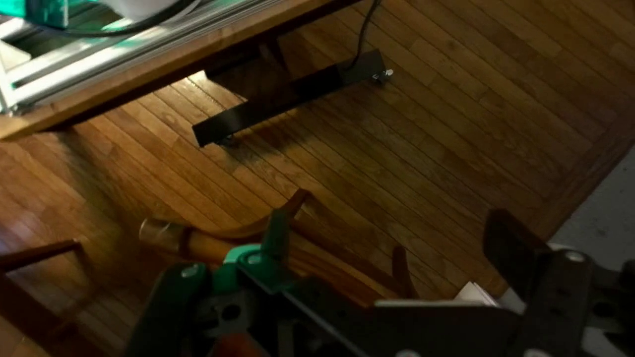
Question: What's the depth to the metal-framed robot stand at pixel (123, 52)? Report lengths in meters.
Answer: About 0.451 m from the camera.

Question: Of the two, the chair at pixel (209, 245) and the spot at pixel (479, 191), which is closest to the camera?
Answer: That's the chair at pixel (209, 245).

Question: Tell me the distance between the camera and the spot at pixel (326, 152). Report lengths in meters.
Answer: Roughly 1.266 m from the viewpoint.

